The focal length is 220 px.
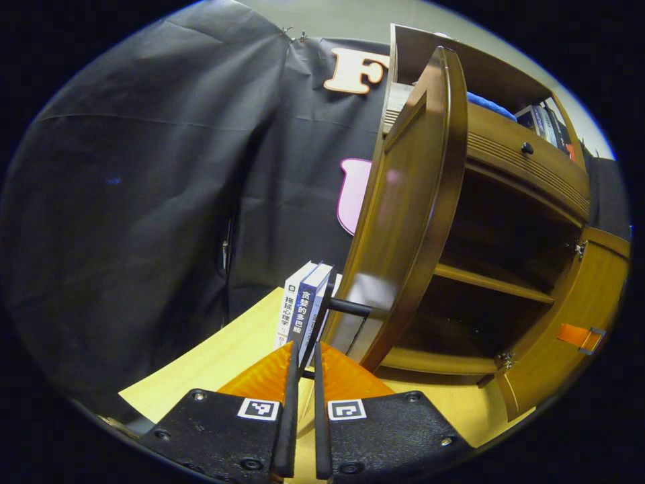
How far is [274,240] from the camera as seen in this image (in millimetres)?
738

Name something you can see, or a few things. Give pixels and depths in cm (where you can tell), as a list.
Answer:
- thin dark handle [324, 302]
- pale wooden tabletop [203, 366]: 33.8 cm
- shelf [492, 282]: 31.1 cm
- cabinet [512, 202]

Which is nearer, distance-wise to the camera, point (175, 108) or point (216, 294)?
point (175, 108)

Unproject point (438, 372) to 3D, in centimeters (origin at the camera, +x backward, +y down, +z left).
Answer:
(-39.3, 37.6, -30.3)

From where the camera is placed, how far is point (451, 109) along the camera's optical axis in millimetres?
87

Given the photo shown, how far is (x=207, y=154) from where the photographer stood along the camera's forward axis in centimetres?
42.9

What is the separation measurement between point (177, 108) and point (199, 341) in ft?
2.766

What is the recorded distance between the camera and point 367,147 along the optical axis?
669mm

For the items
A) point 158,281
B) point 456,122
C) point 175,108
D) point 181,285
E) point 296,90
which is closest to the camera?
point 456,122

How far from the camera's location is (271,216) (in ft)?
2.315

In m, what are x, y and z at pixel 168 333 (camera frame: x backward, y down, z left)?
(-0.486, 0.324, 0.475)

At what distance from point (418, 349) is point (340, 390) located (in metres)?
0.531

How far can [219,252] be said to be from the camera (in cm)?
64.8

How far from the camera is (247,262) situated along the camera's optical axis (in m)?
0.711

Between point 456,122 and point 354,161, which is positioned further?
point 354,161

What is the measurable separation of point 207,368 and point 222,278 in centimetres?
40.3

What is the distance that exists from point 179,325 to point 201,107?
2.351 ft

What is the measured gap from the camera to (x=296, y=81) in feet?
1.953
